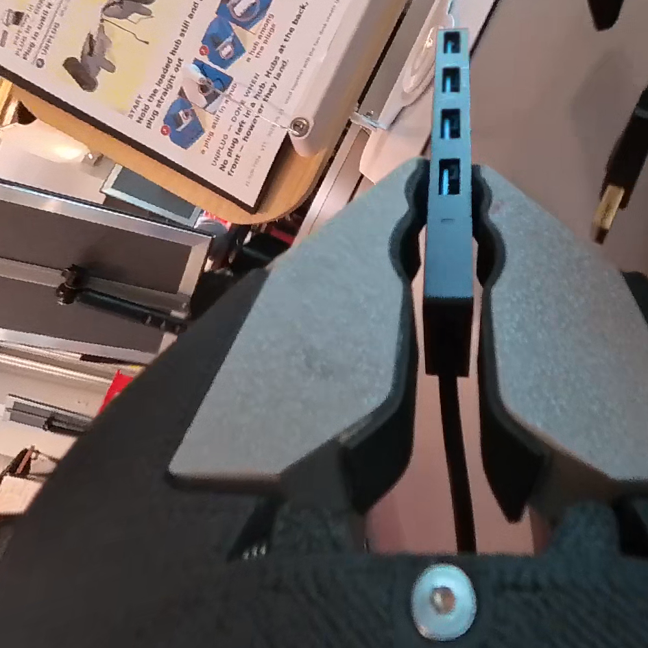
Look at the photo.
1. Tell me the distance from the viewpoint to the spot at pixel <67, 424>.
244 cm
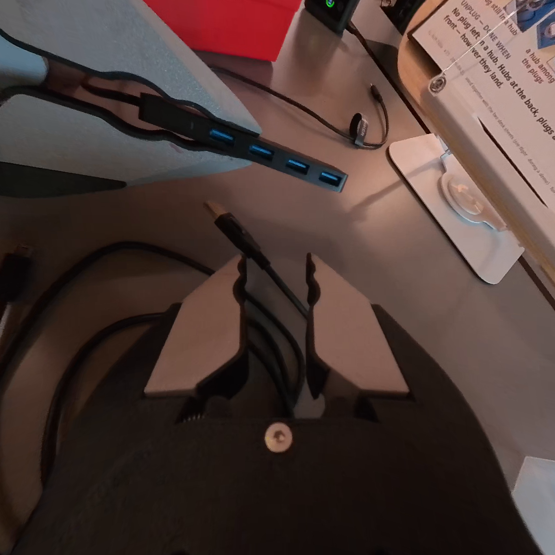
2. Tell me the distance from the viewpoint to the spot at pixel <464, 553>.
4 cm
